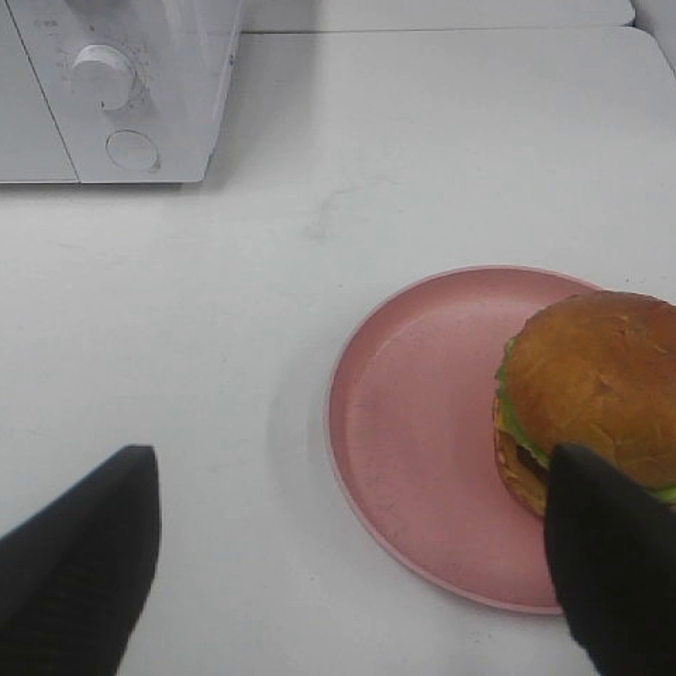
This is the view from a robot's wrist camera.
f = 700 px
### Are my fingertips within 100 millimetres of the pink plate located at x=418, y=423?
No.

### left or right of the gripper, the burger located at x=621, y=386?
right

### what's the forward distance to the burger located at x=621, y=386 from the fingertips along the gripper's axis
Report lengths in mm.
153

